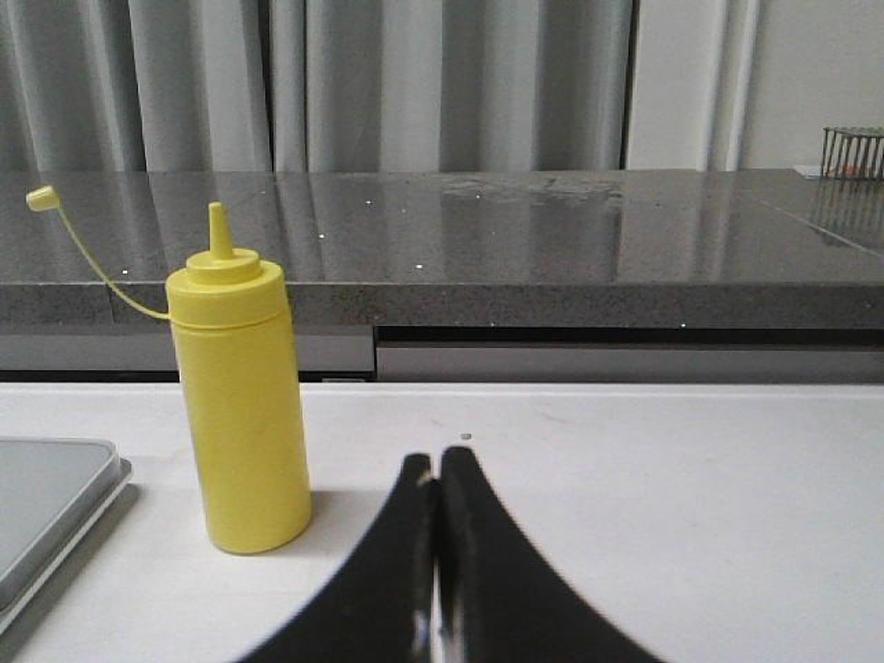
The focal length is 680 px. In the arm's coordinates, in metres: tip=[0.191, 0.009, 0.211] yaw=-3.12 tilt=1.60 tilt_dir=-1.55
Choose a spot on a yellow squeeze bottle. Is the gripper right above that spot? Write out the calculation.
Yellow squeeze bottle: at (228, 314)
Going straight down, the gripper lands: below the picture
Offset right in the picture ≈ -0.112 m
Offset up in the picture ≈ 0.225 m
Picture right, in the arm's axes = (cos(yaw), sin(yaw)) = (cos(-3.12), sin(-3.12)) = (-1.000, -0.022)
Picture up, in the arm's axes = (-sin(yaw), cos(yaw)) = (0.022, -1.000)
Move = offset right × picture right + offset up × picture up = -0.112 × (-1.000, -0.022) + 0.225 × (0.022, -1.000) = (0.117, -0.223) m
Target = tip + move = (0.191, 0.009) + (0.117, -0.223) = (0.308, -0.214) m
Distance to move = √(0.117² + (-0.223)²) = 0.252 m
Lined up (within 0.02 m)? 0.252 ≥ 0.02, so no
